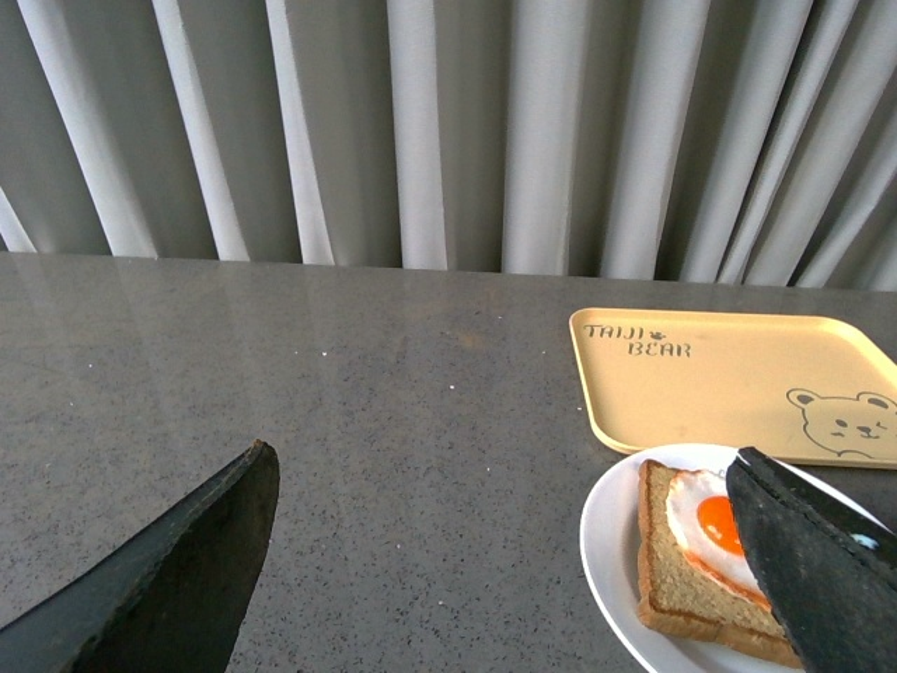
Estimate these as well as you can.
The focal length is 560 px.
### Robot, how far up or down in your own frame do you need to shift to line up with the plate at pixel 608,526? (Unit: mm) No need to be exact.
Down 207 millimeters.

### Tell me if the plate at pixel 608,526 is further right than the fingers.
Yep.

